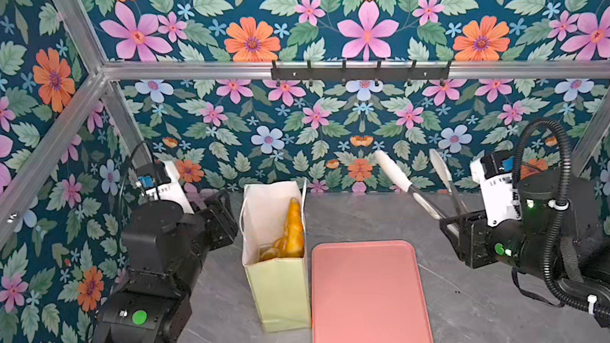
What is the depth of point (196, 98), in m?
1.021
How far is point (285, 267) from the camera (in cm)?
77.1
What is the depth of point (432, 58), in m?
0.947
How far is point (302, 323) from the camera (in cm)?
93.9
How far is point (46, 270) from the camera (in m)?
0.822
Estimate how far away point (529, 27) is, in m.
0.888
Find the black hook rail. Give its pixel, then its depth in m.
(308, 74), 0.937 m
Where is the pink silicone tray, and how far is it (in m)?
(371, 321), 0.972 m
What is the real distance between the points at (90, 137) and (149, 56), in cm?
22.9
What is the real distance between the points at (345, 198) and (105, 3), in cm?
72.3
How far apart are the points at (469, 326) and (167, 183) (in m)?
0.736
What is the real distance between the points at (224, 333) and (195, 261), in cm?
47.5
